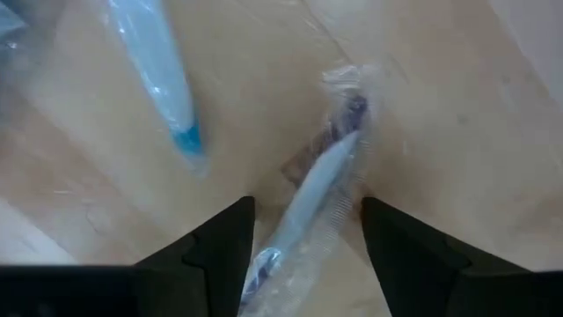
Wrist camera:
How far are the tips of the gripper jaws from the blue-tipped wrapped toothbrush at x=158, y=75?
About 70 millimetres.
